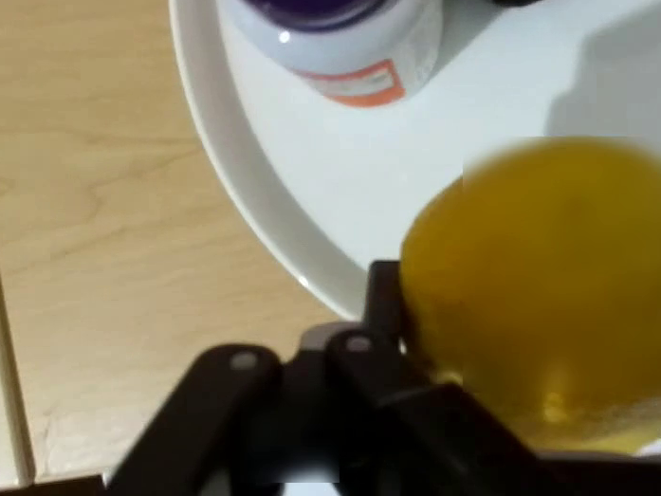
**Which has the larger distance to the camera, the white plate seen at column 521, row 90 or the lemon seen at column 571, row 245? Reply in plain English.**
The white plate, by depth.

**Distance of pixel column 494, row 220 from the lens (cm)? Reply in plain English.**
That's 13.6 cm.

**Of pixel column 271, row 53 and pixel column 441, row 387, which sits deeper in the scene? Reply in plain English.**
Looks like pixel column 271, row 53.

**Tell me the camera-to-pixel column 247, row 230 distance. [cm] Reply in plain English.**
Roughly 25.0 cm.

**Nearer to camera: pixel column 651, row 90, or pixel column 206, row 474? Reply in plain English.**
The nearer one is pixel column 206, row 474.

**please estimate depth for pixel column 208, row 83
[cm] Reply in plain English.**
23.5 cm from the camera.

